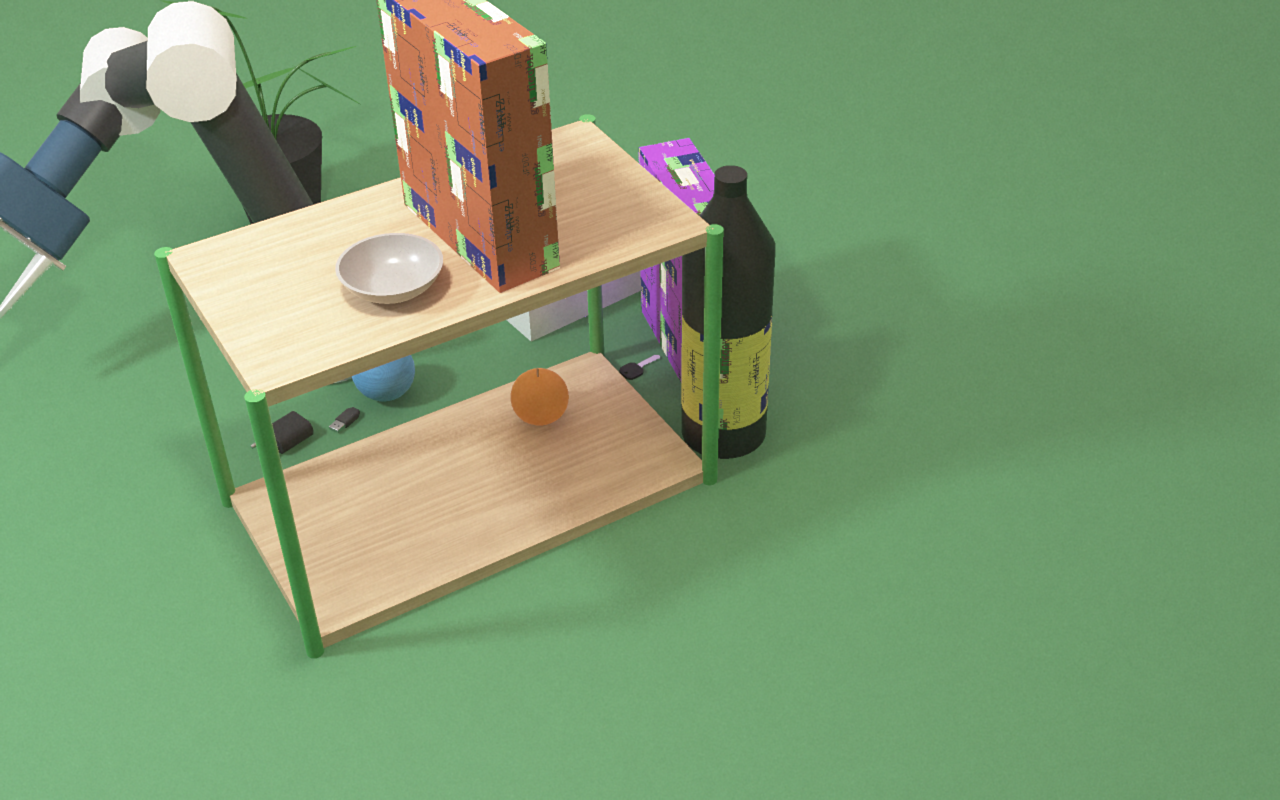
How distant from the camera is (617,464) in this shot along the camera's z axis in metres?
1.52

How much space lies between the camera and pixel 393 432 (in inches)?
61.54

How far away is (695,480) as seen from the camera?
59.56 inches

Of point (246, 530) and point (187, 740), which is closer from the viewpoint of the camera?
point (187, 740)

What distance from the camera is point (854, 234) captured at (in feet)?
6.06

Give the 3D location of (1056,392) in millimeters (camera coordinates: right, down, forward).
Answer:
(443, -8, 1619)

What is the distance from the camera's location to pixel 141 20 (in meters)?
2.31

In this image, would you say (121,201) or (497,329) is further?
(121,201)

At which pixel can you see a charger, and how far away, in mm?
(290, 431), 1560 mm

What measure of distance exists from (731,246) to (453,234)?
0.26 metres

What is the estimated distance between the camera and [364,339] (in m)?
1.22

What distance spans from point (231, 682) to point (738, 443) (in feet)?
1.77

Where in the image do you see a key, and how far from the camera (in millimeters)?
(636, 368), 1655 millimeters

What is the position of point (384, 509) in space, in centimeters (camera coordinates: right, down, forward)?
(-24.8, 10.6, 147.8)

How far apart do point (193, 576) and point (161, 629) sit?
0.219 ft

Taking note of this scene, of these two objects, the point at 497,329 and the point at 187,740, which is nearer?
the point at 187,740

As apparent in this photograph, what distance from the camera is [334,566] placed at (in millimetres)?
1421

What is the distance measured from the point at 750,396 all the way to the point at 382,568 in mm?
393

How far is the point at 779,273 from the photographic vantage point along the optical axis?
5.870 ft
